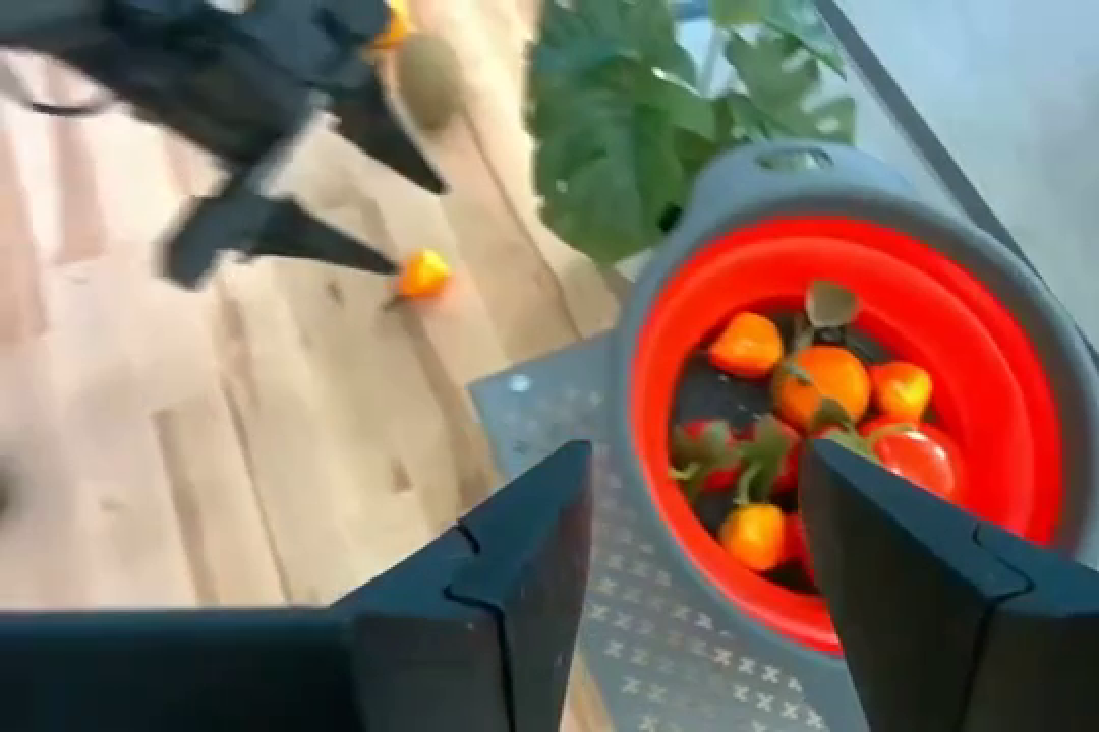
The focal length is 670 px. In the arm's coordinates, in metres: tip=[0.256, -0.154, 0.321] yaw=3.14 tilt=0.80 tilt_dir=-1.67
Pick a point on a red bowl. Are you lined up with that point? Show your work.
Red bowl: pixel (933, 316)
Going straight down, the gripper lands at: (626, 596)
Gap right in the image: about 0.139 m
Gap up in the image: about 0.121 m
Image right, in the arm's axes = (cos(yaw), sin(yaw)) = (cos(3.14), sin(3.14)) = (-1.000, 0.002)
Image up, in the arm's axes = (-sin(yaw), cos(yaw)) = (-0.002, -1.000)
Move = gap right * image right + gap up * image up = 0.139 * (-1.000, 0.002) + 0.121 * (-0.002, -1.000) = (-0.139, -0.121) m
Goal = tip + move = (0.256, -0.154) + (-0.139, -0.121) = (0.117, -0.275) m
Length of the move = sqrt((-0.139)^2 + (-0.121)^2) = 0.184 m
Lined up (within 0.02 m)? 0.184 >= 0.02, so no
